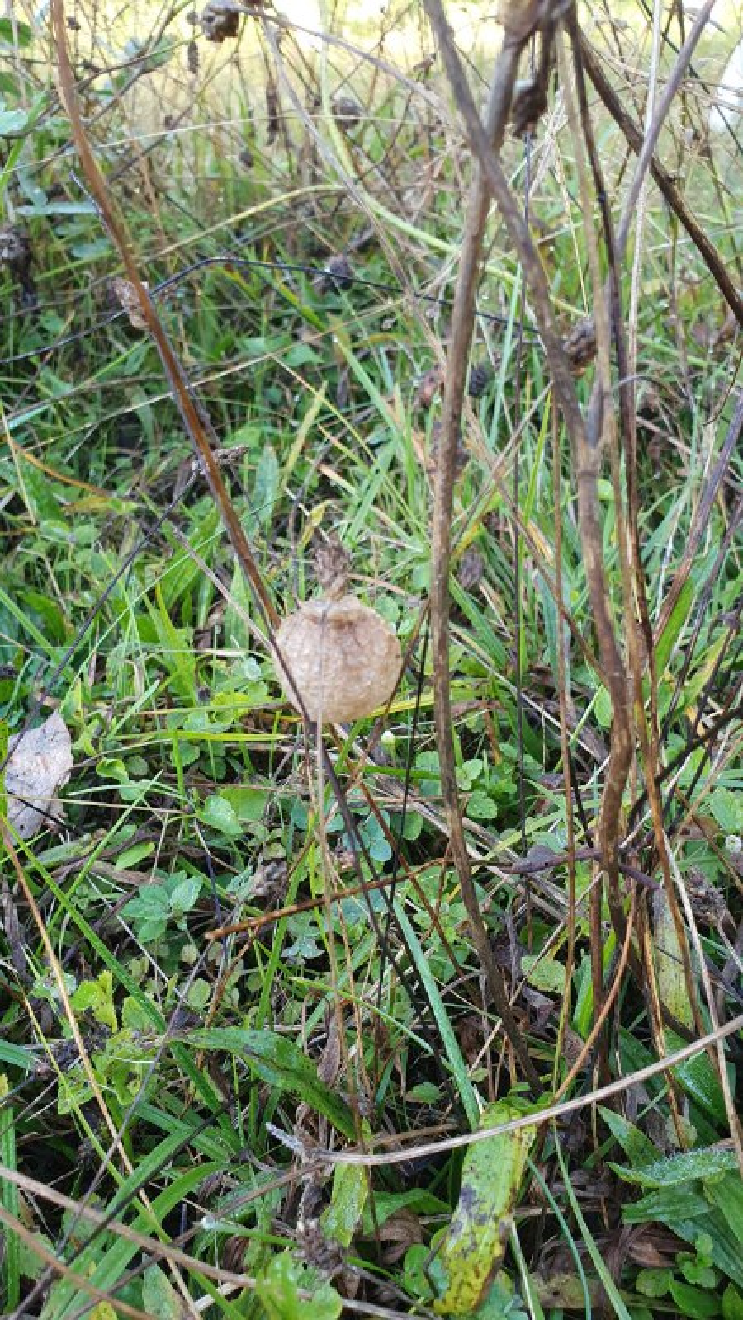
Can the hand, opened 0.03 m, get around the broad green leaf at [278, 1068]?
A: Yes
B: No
A
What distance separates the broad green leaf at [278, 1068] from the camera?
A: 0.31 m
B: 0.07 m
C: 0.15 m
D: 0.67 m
A
